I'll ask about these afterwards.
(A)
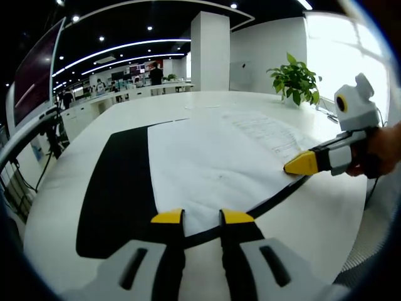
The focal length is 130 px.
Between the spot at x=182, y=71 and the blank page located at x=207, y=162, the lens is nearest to the blank page located at x=207, y=162.
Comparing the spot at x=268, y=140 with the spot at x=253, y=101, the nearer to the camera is the spot at x=268, y=140.
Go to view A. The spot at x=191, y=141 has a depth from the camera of 242 mm.
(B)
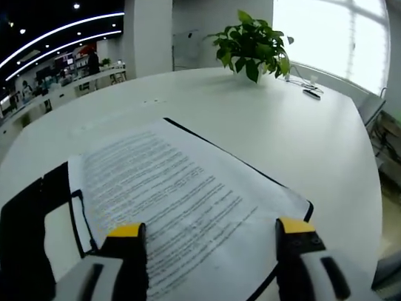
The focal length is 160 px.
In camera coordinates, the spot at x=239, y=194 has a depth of 151 mm.
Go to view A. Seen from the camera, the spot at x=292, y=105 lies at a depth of 691 mm.
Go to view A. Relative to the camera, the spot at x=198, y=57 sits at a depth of 2306 mm.
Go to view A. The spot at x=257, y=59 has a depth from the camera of 2421 mm.
